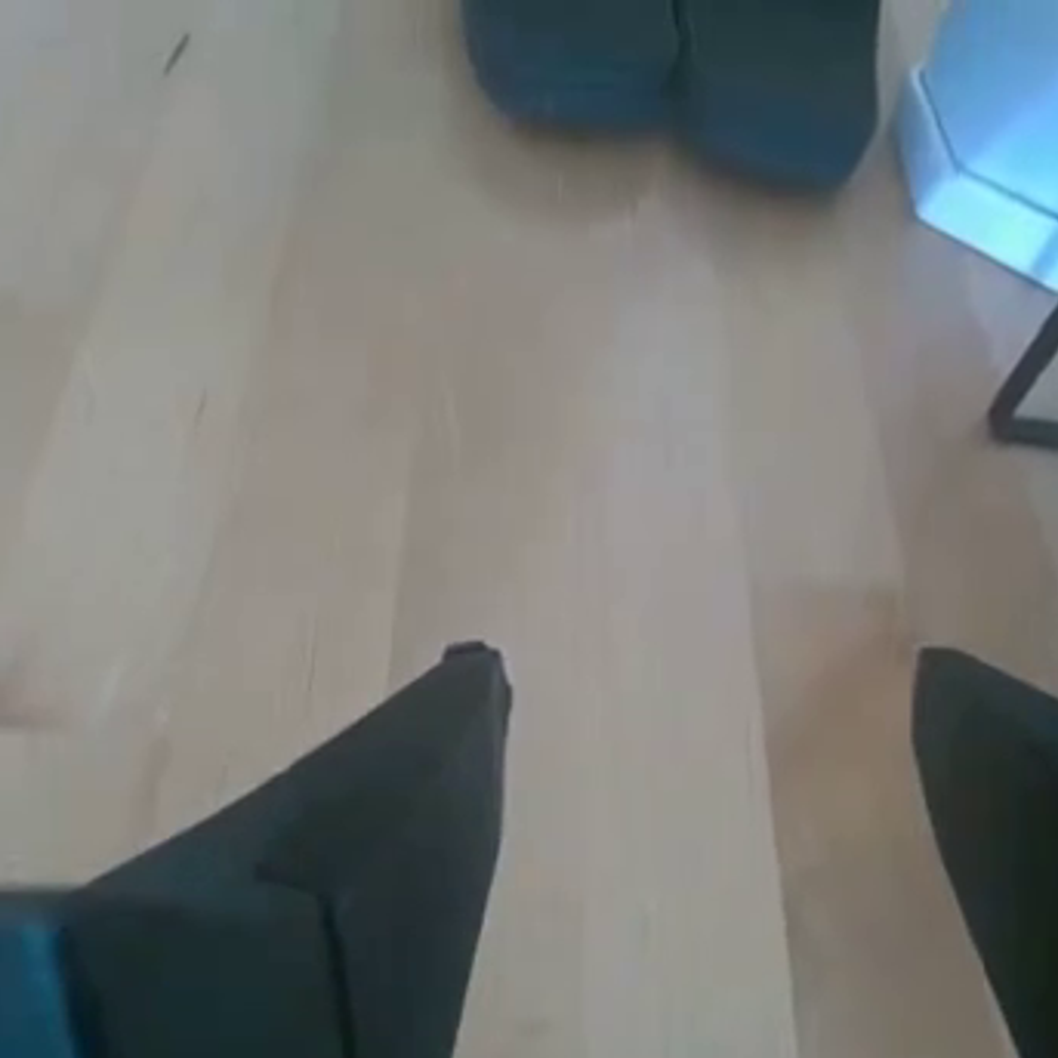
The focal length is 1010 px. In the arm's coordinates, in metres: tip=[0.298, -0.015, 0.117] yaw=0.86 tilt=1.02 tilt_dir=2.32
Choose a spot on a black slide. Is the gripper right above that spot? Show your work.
Black slide: pixel (775, 50)
Going straight down, the gripper lands at: (562, 1005)
Offset right in the picture ≈ 0.062 m
Offset up in the picture ≈ 0.321 m
Picture right, in the arm's axes = (cos(yaw), sin(yaw)) = (cos(0.86), sin(0.86)) = (0.652, 0.758)
Picture up, in the arm's axes = (-sin(yaw), cos(yaw)) = (-0.758, 0.652)
Move = offset right × picture right + offset up × picture up = 0.062 × (0.652, 0.758) + 0.321 × (-0.758, 0.652) = (-0.203, 0.256) m
Target = tip + move = (0.298, -0.015) + (-0.203, 0.256) = (0.095, 0.241) m
Distance to move = √((-0.203)² + 0.256²) = 0.327 m
Lined up (within 0.02 m)? 0.327 ≥ 0.02, so no
